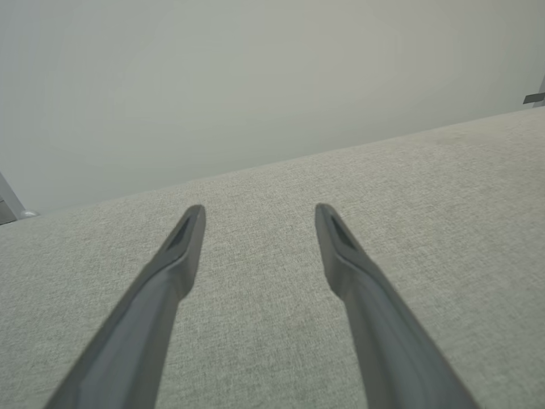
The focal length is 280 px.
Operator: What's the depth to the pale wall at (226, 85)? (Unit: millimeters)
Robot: 482 millimeters
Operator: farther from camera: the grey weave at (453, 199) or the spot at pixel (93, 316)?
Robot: the grey weave at (453, 199)
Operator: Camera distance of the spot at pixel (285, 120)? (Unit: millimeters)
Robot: 546 millimeters
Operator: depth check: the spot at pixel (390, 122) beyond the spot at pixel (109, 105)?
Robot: yep
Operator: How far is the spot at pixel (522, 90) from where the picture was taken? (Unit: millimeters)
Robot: 642 millimeters
